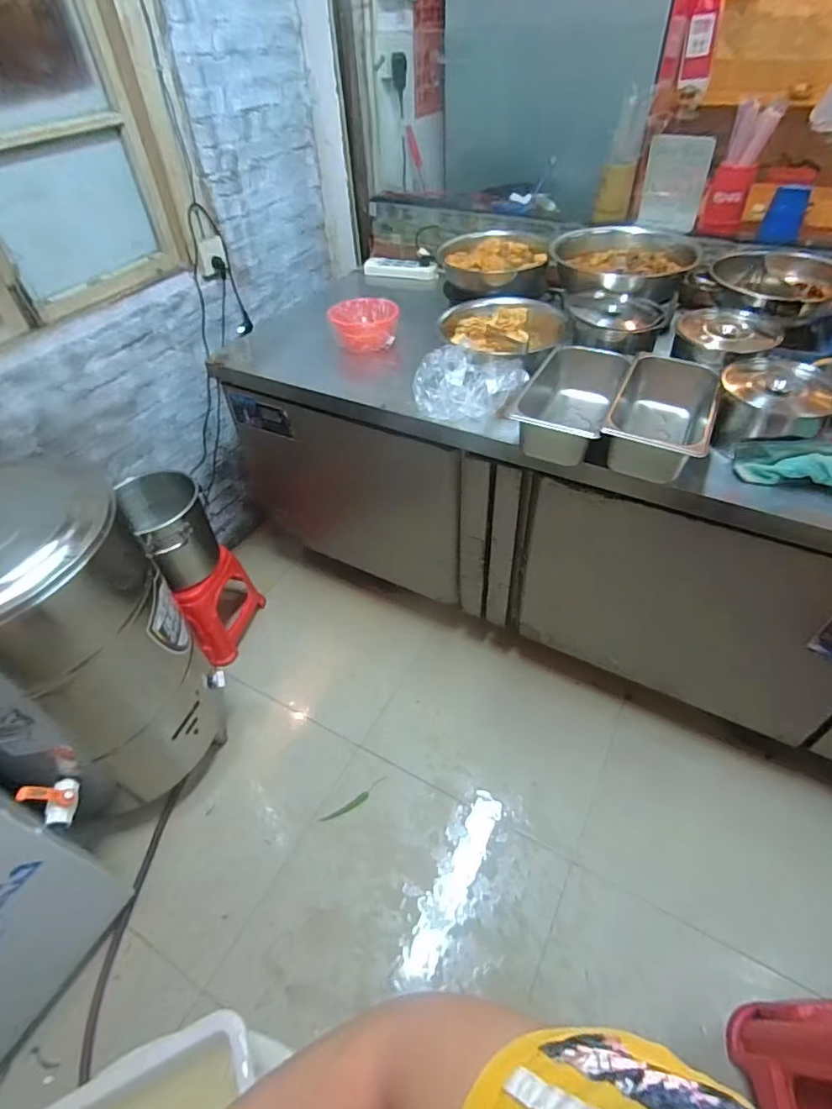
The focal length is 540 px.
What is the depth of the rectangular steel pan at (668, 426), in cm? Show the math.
Endpoints: (660, 356), (660, 483)
Real size ~ 24.6 cm
Apparent size = 483 - 356 = 127 px
Distance from the camera = focal length * real size / apparent size = 540 * 24.6 / 127 = 104.6 cm
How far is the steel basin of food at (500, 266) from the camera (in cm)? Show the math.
Endpoints: (438, 267), (549, 263)
Real size ~ 30.6 cm
Apparent size = sqrt((549 - 438)**2 + (267 - 263)**2) = 111 px
Distance from the camera = focal length * real size / apparent size = 540 * 30.6 / 111 = 148.9 cm
